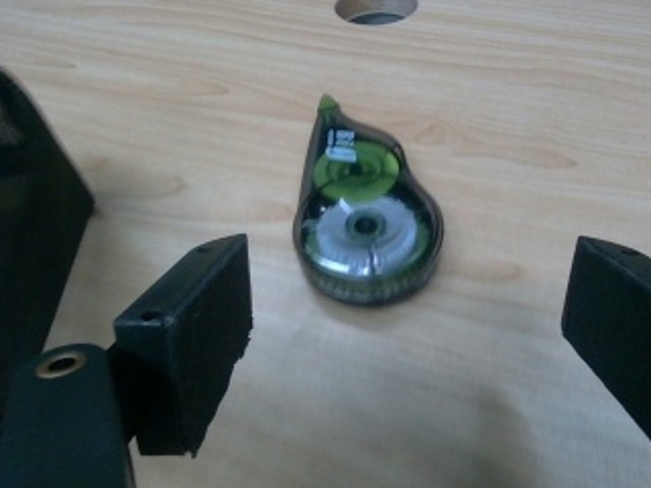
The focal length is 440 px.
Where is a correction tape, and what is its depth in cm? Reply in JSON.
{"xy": [369, 218], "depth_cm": 14.4}
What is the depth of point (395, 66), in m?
0.222
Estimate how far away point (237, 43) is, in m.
0.245
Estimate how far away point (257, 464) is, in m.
0.116
